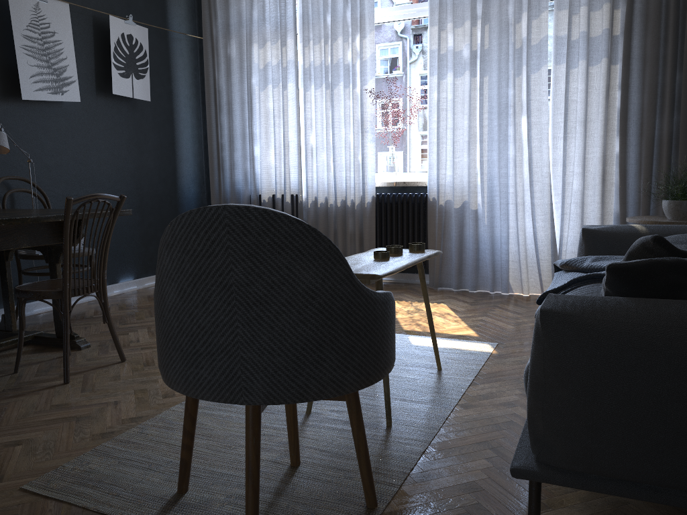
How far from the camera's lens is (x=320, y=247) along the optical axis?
1.29m

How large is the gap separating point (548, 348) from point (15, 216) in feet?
7.75

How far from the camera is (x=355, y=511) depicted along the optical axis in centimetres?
155

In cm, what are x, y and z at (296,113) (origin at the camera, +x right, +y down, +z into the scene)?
(-39, -128, 498)

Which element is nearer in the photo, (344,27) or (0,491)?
(0,491)

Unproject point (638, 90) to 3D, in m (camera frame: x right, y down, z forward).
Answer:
(1.95, -1.17, 3.94)

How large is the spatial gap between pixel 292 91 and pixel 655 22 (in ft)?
8.86

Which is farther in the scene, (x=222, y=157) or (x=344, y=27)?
(x=222, y=157)

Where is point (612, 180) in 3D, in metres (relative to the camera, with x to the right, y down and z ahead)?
(1.83, -0.59, 4.03)

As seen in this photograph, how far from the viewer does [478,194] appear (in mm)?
4449

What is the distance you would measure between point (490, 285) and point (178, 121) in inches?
121

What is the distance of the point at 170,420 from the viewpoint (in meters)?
2.16

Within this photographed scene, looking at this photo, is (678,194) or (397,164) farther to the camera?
(397,164)

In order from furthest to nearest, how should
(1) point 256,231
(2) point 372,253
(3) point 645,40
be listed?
(3) point 645,40
(2) point 372,253
(1) point 256,231

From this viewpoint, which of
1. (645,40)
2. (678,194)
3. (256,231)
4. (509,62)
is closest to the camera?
(256,231)

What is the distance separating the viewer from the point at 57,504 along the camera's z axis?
1610mm

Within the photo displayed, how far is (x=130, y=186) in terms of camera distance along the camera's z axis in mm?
4794

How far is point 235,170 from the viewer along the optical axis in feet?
17.5

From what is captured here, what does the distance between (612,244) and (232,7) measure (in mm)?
3781

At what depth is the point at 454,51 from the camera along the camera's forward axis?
4.35 meters

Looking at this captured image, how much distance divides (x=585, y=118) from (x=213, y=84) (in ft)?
10.2

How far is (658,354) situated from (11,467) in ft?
5.98

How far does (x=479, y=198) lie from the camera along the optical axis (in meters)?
4.45
